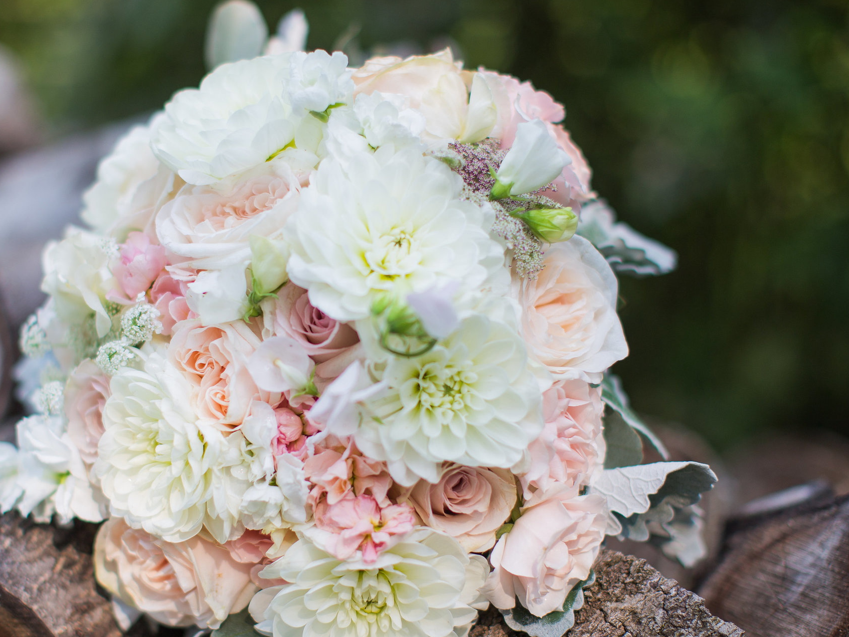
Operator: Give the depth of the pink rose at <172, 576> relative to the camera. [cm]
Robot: 34.1 cm
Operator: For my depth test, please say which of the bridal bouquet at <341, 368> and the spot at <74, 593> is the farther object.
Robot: the spot at <74, 593>
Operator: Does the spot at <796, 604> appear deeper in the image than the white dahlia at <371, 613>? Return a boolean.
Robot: true
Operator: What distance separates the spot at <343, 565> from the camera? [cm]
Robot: 30.5 cm
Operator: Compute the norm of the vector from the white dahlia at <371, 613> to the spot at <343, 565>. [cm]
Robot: 2.6 cm
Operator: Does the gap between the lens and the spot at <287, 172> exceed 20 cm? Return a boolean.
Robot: true
